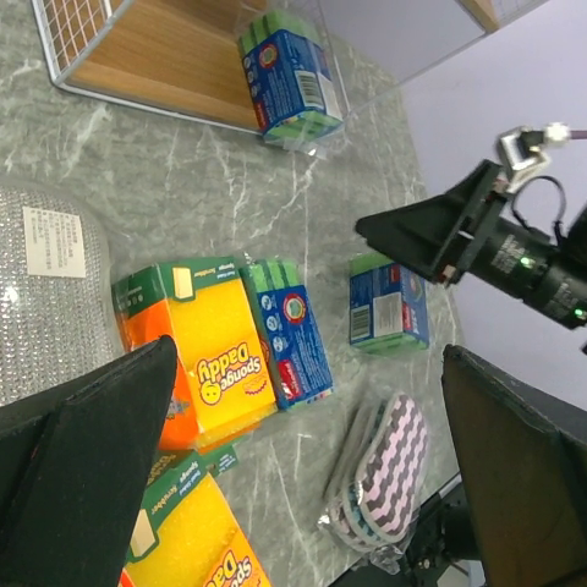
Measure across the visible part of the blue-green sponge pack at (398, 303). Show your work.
Physical size ≈ 9.3 cm
Edge pixels: (350, 303), (426, 303)
Apparent size = 426 − 350 = 76 px
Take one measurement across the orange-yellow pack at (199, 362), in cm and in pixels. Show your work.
Physical size ≈ 12.8 cm
Edge pixels: (167, 263), (226, 442)
Apparent size = √((226 − 167)² + (442 − 263)²) = 188 px
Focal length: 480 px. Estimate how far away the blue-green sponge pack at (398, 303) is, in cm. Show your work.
Distance from the camera = focal length × physical size ÷ apparent size = 480 × 9.3 ÷ 76 = 58.7 cm
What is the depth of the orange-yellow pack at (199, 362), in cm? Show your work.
Distance from the camera = focal length × physical size ÷ apparent size = 480 × 12.8 ÷ 188 = 32.7 cm
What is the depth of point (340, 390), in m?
0.537
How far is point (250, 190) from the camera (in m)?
0.502
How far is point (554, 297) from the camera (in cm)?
39.1
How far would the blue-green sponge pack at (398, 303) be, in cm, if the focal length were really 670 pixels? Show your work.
Distance from the camera = focal length × physical size ÷ apparent size = 670 × 9.3 ÷ 76 = 82.0 cm
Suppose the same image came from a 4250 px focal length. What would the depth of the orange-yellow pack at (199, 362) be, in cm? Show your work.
Distance from the camera = focal length × physical size ÷ apparent size = 4250 × 12.8 ÷ 188 = 289.4 cm
